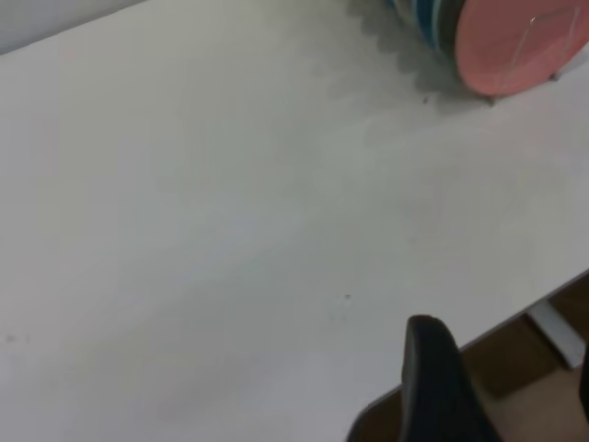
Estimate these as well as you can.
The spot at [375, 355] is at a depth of forty-two centimetres.
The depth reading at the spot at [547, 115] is fifty-four centimetres.
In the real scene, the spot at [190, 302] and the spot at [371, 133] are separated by twenty-four centimetres, point to point.
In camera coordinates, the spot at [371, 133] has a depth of fifty-four centimetres.
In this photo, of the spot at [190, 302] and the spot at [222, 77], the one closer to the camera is the spot at [190, 302].
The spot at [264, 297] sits forty-five centimetres from the camera.
